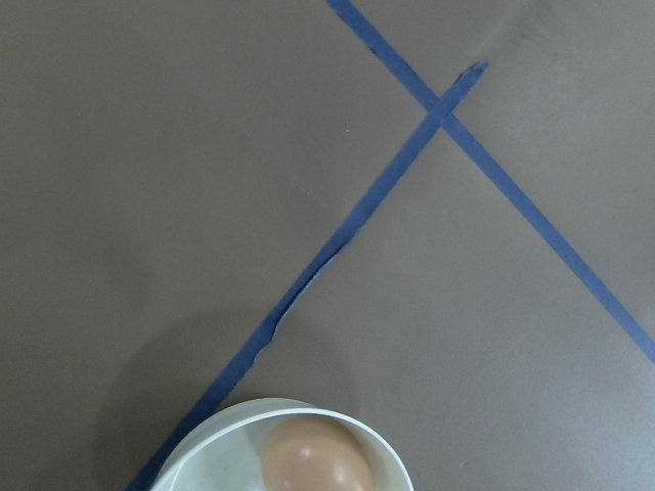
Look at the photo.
1. What's the distance to the surface at (143, 227) from the camera position? No need to be exact. Say it as you would aloud.
twenty-one centimetres
2. Give me the direct distance from the surface at (377, 71) to the surface at (238, 384). No need to be exact. Say it as you would aloud.
seventeen centimetres
3. Tell me how far it is between the surface at (344, 102) and the surface at (316, 291). No need to be exact. Say it as you would aloud.
nine centimetres
